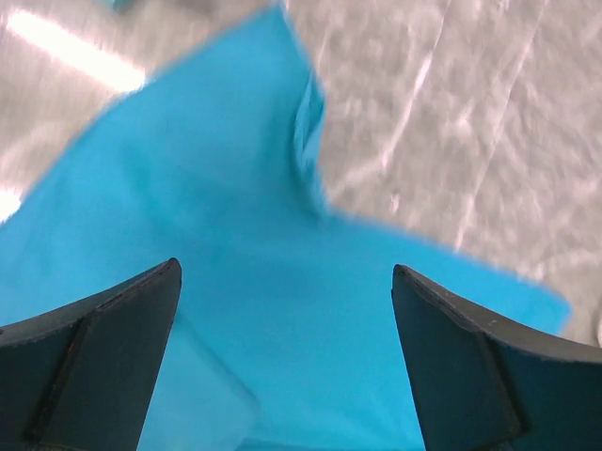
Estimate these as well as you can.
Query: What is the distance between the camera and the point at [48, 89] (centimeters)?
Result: ~22.0 cm
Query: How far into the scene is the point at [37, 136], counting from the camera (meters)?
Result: ~0.224 m
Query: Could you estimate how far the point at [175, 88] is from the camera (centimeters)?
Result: ~24.4 cm
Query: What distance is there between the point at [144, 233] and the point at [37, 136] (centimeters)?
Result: ~8.7 cm
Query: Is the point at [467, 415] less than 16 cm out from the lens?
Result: Yep
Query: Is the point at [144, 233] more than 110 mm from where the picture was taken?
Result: Yep
